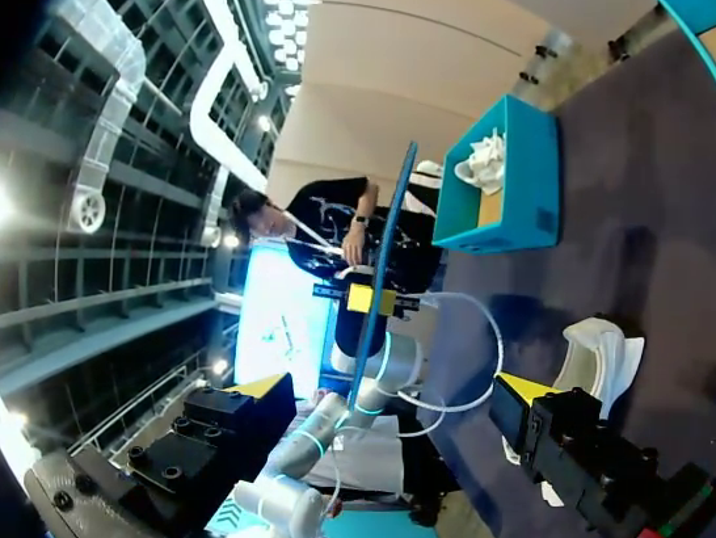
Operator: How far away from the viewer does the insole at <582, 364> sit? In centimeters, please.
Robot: 26
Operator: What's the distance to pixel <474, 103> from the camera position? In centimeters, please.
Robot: 199
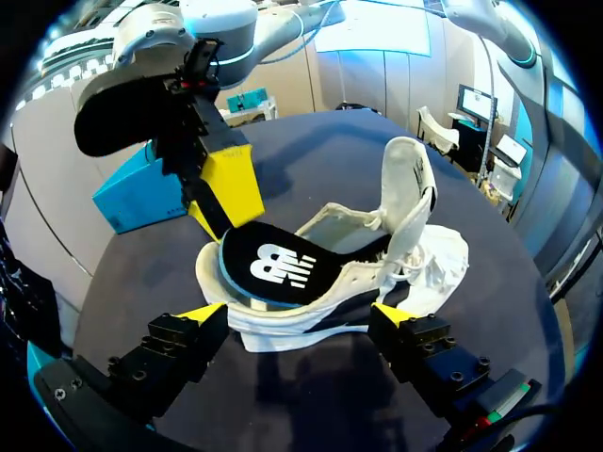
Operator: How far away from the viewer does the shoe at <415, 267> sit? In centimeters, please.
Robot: 13
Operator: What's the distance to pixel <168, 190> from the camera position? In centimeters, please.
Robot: 34
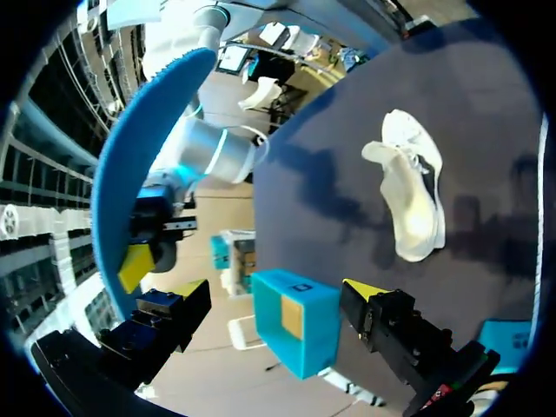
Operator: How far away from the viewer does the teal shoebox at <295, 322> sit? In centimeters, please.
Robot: 66
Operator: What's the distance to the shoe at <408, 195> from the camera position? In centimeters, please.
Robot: 26
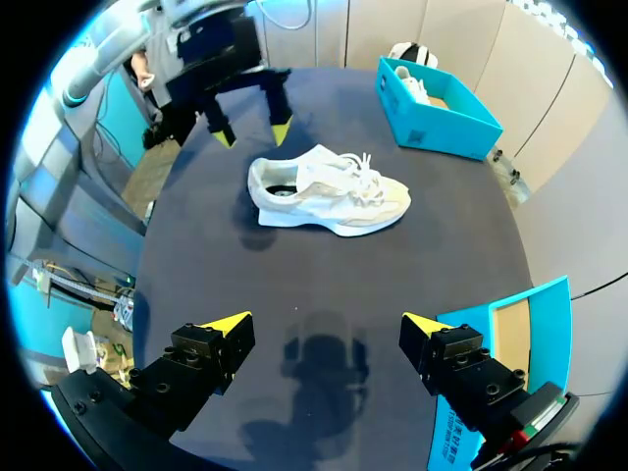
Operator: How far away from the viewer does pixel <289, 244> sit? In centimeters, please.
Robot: 36
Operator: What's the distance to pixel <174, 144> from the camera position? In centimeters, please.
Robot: 161
